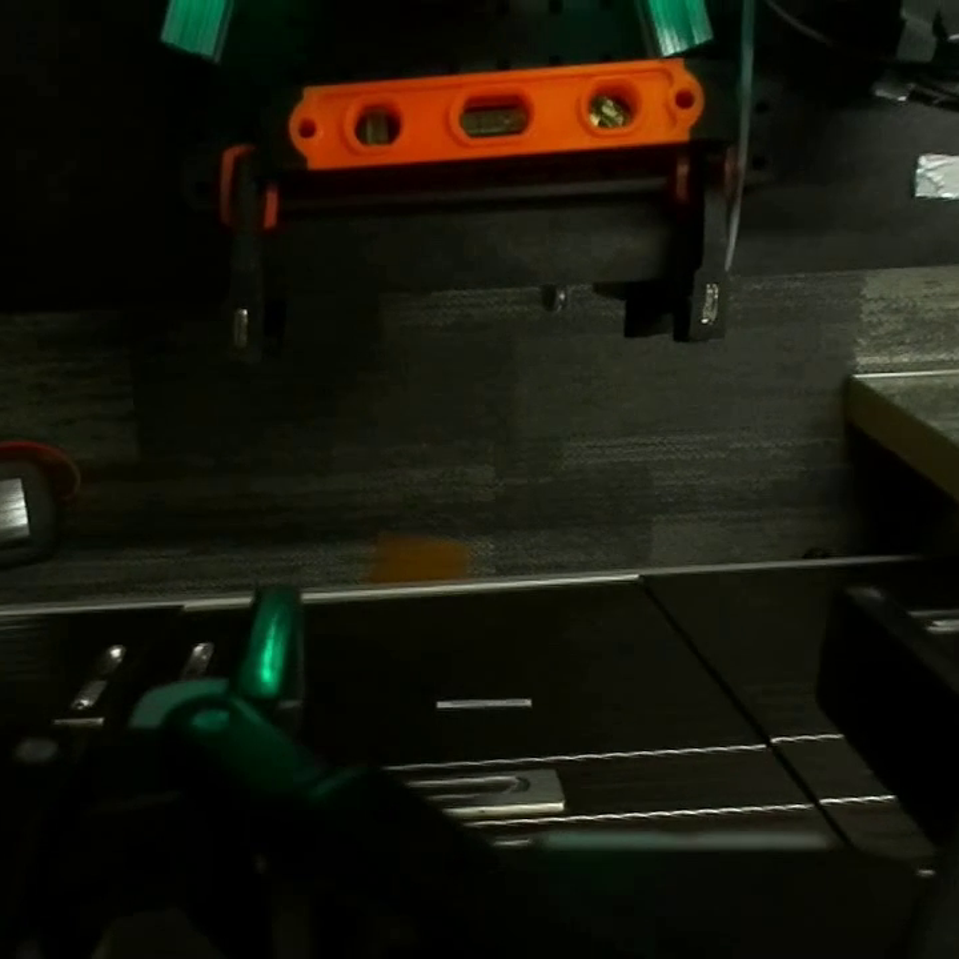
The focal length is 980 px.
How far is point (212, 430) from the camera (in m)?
1.400
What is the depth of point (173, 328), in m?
1.365
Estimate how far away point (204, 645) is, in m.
1.113
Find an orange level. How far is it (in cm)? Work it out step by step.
Position in the image: (606, 104)
Endpoints: (289, 130), (702, 99)
Apparent span = √((702 - 289)² + (130 - 99)²) = 414 px
Actual span ≈ 19.6 cm
Distance = focal length × actual span / apparent span = 980 × 19.6 / 414 = 46.4 cm
